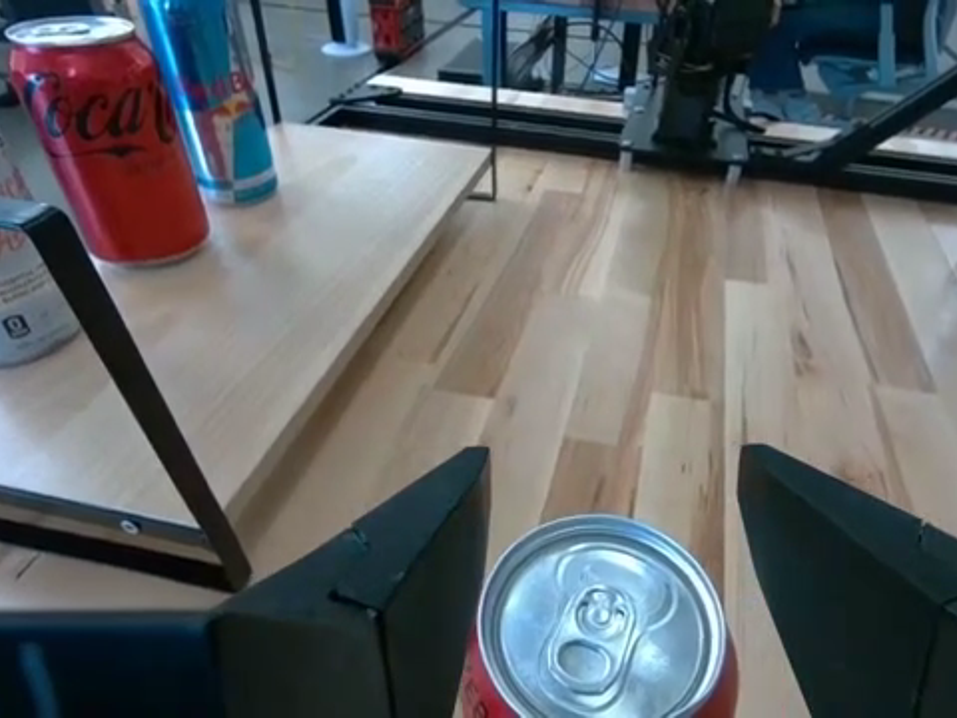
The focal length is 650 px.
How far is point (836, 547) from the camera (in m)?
0.076
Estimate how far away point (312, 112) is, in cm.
69.9
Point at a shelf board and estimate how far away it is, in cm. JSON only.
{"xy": [250, 318], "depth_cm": 34.9}
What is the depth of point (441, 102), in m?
0.713
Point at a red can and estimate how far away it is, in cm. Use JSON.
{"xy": [82, 62], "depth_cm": 30.5}
